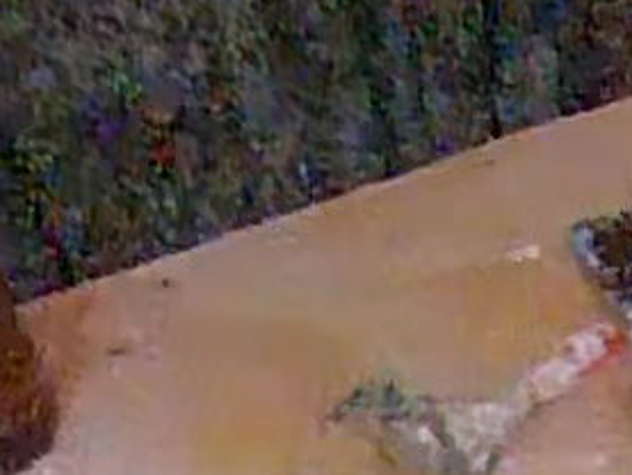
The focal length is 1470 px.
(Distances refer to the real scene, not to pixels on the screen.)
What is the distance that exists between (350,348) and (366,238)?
69mm

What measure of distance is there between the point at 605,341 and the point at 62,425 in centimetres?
29.2

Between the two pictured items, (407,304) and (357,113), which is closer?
(407,304)

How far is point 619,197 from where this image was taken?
0.882 metres

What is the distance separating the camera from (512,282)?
83.9cm

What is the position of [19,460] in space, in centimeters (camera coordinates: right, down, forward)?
(-15.1, 11.5, 79.8)

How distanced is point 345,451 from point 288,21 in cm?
25.3

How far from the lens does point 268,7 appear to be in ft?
2.831

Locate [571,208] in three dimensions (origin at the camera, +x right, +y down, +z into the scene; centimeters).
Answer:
(15.3, -1.7, 87.4)

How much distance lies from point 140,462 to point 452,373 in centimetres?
16.8

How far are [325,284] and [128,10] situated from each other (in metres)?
0.187

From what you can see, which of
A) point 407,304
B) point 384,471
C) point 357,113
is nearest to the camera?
point 384,471

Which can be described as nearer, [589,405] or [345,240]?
[589,405]

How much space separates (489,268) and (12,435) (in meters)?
0.272

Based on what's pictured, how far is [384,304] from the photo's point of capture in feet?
2.716

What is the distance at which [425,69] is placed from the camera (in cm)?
88.7

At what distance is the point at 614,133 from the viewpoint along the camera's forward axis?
890 mm

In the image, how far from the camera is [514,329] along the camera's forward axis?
820 millimetres

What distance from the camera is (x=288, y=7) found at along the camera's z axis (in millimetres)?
832

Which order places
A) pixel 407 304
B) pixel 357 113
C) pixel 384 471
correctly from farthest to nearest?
1. pixel 357 113
2. pixel 407 304
3. pixel 384 471

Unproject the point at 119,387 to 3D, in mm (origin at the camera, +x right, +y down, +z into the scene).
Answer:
(-102, 79, 807)

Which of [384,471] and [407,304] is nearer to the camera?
[384,471]

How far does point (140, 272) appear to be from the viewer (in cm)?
84.9
